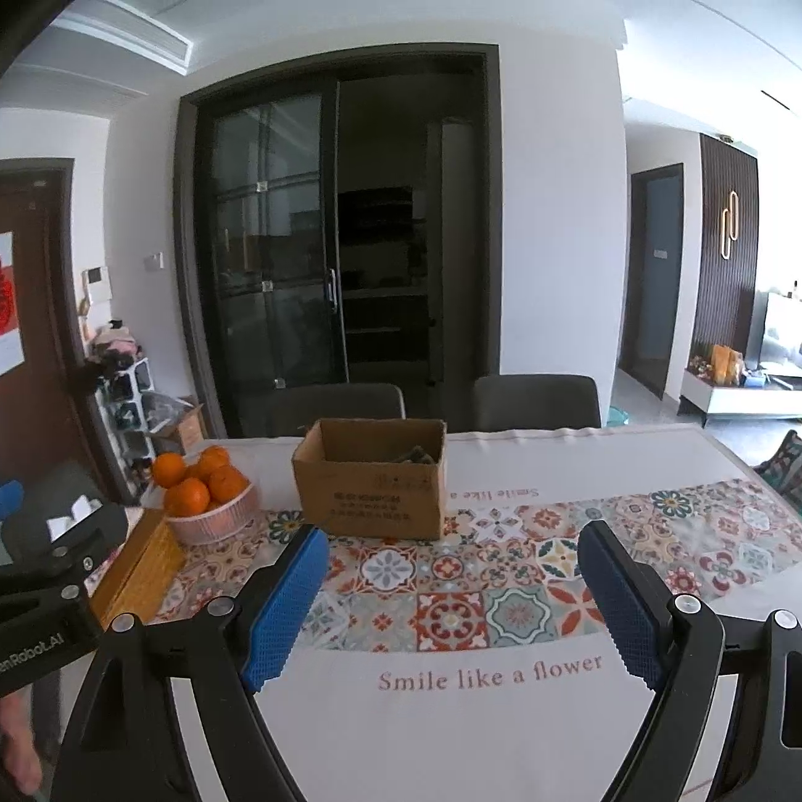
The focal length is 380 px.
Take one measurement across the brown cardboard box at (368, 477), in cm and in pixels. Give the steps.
Actual size ≈ 20.6 cm
Opposite edges: (368, 419), (368, 537)
Size in the image = 537 - 419 = 118 px
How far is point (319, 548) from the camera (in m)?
0.109
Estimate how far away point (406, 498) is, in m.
0.558
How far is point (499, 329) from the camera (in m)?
1.649
